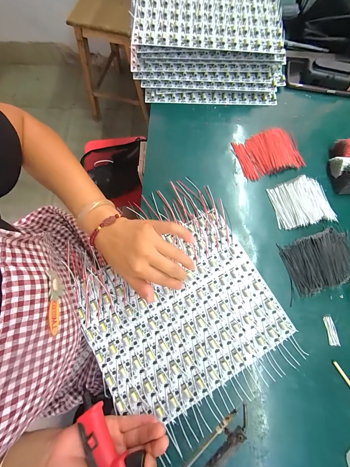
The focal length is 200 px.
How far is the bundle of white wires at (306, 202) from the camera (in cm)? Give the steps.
Endpoints: (275, 214), (326, 197)
Physical span ~ 10.1 cm
Apparent span = sqrt((326 - 275)**2 + (214 - 197)**2) = 54 px
Distance from the camera = focal length * physical span / apparent span = 200 * 10.1 / 54 = 37.4 cm
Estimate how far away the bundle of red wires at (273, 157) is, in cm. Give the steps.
Endpoints: (240, 165), (295, 144)
Physical span ~ 11.7 cm
Apparent span = sqrt((295 - 240)**2 + (165 - 144)**2) = 59 px
Distance from the camera = focal length * physical span / apparent span = 200 * 11.7 / 59 = 39.7 cm
